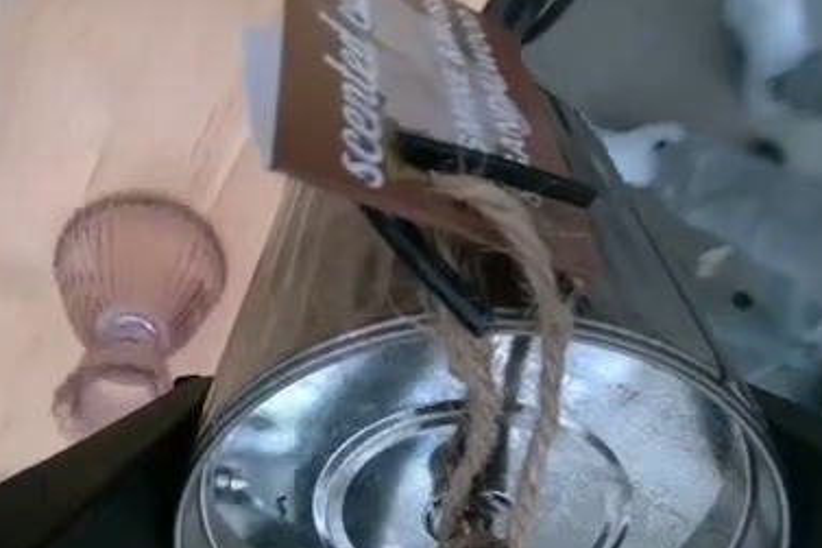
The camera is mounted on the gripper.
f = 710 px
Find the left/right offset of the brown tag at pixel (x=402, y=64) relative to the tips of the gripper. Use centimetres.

1.0 cm left

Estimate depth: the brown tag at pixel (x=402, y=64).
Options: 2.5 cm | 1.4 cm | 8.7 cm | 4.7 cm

8.7 cm

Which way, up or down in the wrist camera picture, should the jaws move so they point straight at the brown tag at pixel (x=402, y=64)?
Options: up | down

up

